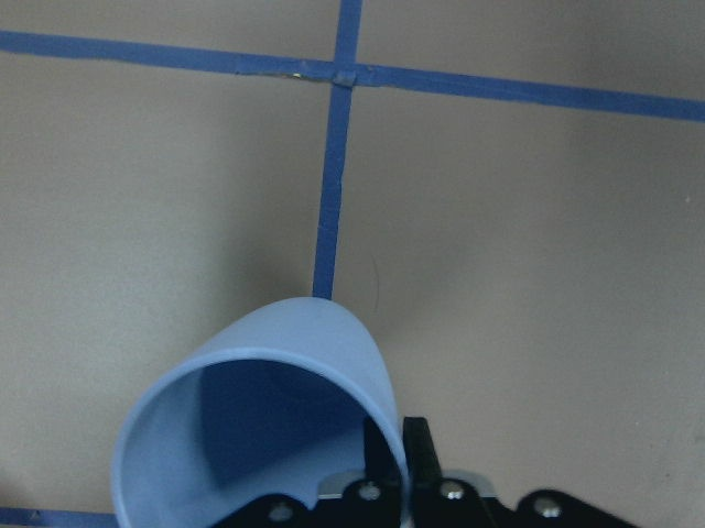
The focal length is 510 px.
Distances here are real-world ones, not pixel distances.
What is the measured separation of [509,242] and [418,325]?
0.061 metres

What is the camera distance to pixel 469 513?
10.5 centimetres

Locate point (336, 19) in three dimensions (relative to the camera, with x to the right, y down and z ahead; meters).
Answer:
(-0.009, -0.115, 0.237)

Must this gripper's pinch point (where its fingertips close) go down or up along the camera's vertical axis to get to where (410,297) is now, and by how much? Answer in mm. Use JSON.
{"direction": "up", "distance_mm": 42}

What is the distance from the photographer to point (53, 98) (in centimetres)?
23.8

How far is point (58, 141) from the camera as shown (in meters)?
0.241

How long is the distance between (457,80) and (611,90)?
0.075 metres

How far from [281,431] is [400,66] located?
0.571 ft

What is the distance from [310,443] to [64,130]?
18.4 centimetres

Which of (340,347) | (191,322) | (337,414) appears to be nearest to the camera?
(340,347)

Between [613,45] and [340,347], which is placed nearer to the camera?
[340,347]

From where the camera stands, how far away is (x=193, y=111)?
24.1 cm

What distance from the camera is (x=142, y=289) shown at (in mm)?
252

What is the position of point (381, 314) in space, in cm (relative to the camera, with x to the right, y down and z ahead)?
(1.3, 2.4, 25.8)

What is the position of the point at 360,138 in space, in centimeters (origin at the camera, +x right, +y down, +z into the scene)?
(0.3, -6.1, 24.5)

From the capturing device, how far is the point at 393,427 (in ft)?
0.434

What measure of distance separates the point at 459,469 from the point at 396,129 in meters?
0.179

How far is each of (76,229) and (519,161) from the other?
21.7 cm

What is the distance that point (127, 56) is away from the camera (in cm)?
23.6

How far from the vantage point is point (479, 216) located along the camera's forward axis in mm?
252

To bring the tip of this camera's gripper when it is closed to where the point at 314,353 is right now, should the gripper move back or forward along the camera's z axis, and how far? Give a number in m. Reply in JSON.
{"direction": "back", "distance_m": 0.021}

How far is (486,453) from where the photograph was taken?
0.886ft

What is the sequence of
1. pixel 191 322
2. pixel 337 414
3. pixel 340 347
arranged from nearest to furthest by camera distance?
pixel 340 347 → pixel 337 414 → pixel 191 322

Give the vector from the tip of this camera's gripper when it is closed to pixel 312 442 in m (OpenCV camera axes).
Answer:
(-0.030, 0.016, 0.052)

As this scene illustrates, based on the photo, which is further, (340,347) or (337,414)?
(337,414)

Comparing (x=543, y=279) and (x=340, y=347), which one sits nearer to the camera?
(x=340, y=347)

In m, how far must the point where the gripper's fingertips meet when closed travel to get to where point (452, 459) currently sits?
0.125
